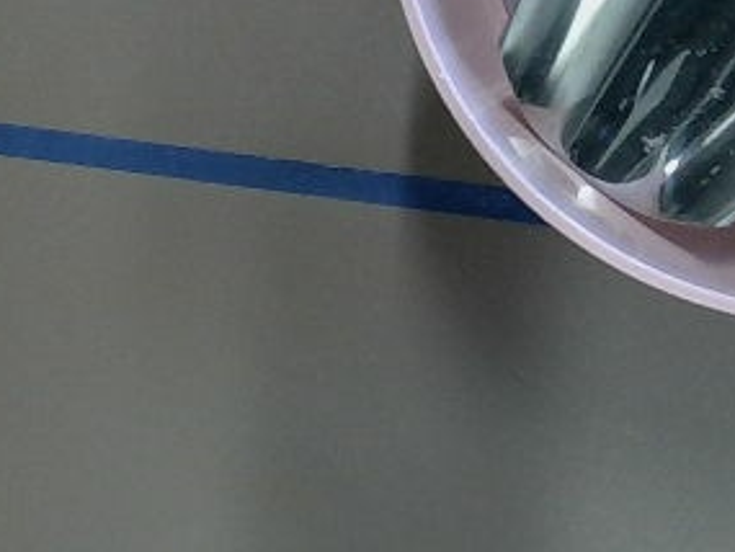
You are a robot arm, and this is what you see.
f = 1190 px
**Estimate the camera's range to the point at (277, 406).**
37.2 cm

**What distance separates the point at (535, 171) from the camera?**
27.0 cm

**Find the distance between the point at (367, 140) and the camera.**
36.4 cm

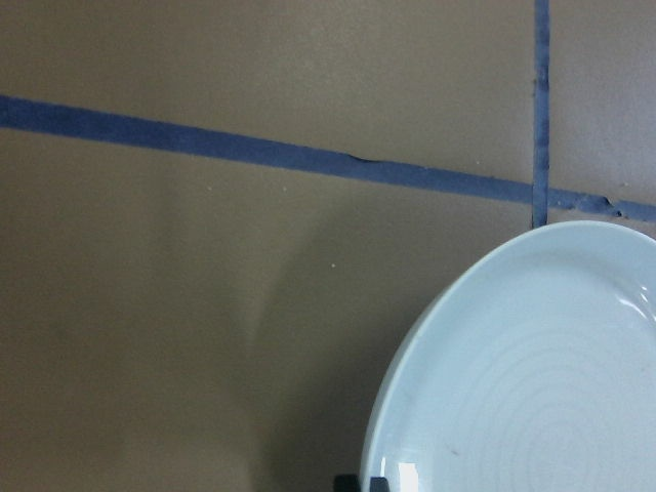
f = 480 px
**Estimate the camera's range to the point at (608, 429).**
20.6 cm

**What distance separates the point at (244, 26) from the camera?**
17.3 cm

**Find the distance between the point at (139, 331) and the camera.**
15.5 cm

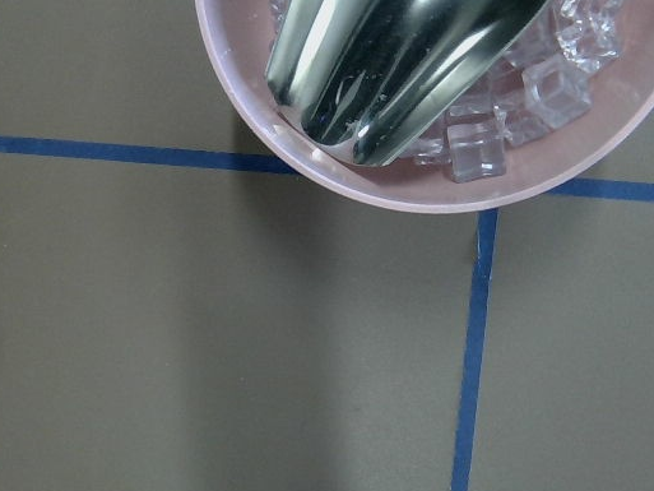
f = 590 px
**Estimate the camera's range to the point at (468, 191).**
26.3 cm

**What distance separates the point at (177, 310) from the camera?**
35.4 cm

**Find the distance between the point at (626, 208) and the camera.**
32.8 cm

